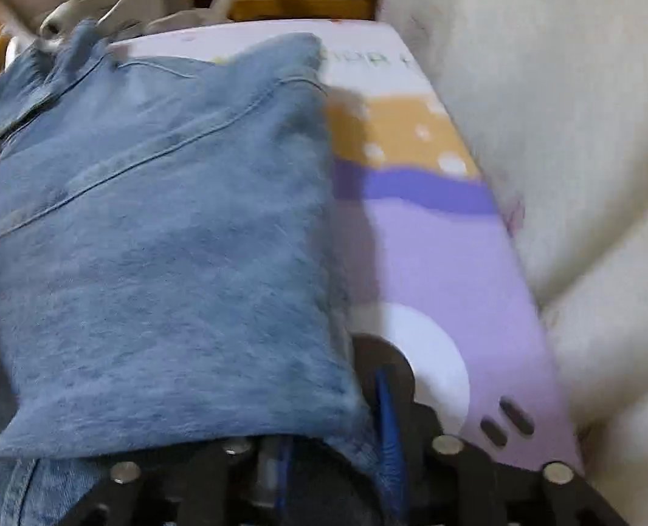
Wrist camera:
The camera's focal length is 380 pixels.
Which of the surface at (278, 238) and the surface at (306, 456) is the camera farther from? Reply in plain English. Of the surface at (278, 238) and the surface at (306, 456), the one farther from the camera is the surface at (278, 238).
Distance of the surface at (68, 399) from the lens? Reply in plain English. The surface at (68, 399) has a depth from the camera of 3.7 in.
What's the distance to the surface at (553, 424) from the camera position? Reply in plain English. The z-distance from the camera to the surface at (553, 424) is 5.1 in.
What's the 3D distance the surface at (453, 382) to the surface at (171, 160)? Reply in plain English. Straight-line distance, the surface at (453, 382) to the surface at (171, 160): 6.5 in.
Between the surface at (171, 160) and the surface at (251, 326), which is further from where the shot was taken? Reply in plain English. Of the two, the surface at (251, 326) and the surface at (171, 160), the farther is the surface at (171, 160).
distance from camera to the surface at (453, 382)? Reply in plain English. Looking through the camera, the surface at (453, 382) is about 5.5 in away.
